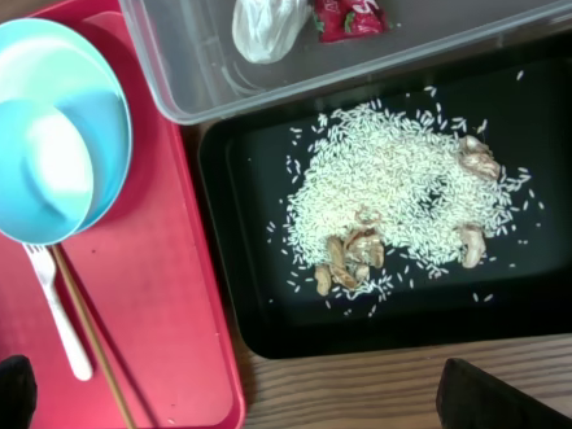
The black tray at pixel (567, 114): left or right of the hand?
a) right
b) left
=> a
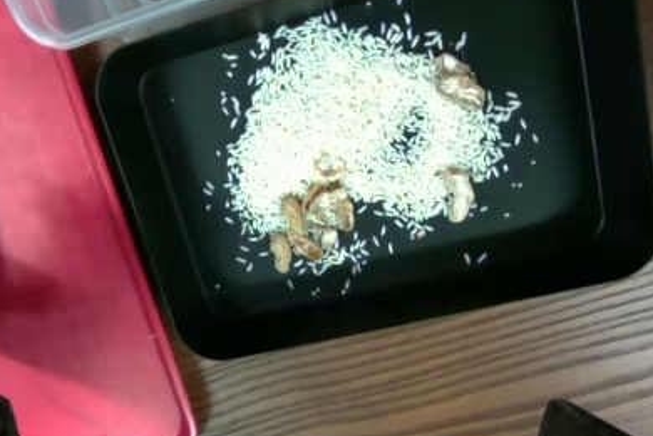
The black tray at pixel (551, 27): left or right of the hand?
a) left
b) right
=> b
